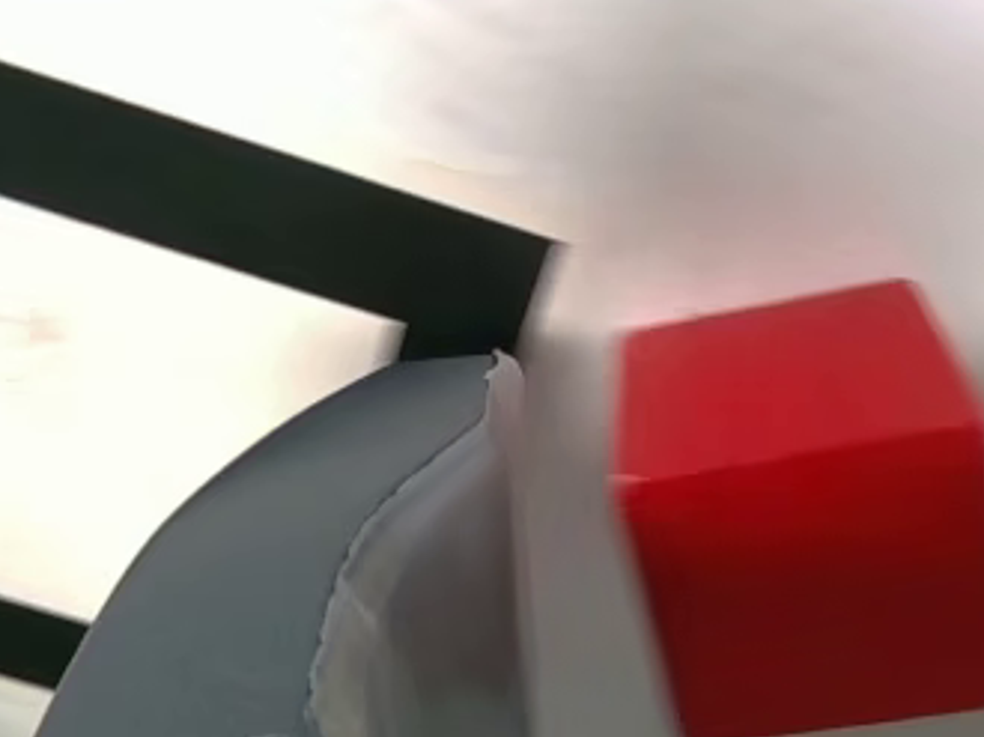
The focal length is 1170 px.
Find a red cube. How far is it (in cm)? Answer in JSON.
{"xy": [800, 443], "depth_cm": 12.2}
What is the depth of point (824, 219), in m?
0.149
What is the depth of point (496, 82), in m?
0.144
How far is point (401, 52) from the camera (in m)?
0.143
